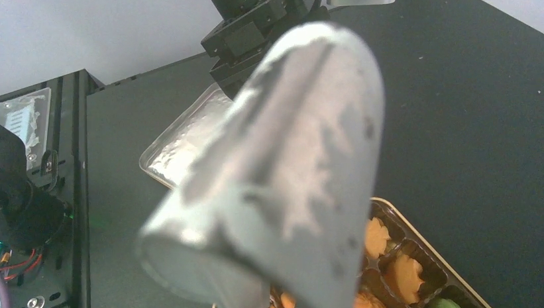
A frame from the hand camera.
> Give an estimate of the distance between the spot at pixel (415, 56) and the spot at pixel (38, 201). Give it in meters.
0.534m
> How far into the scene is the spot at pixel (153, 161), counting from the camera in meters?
0.381m
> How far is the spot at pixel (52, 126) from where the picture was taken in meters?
0.436m
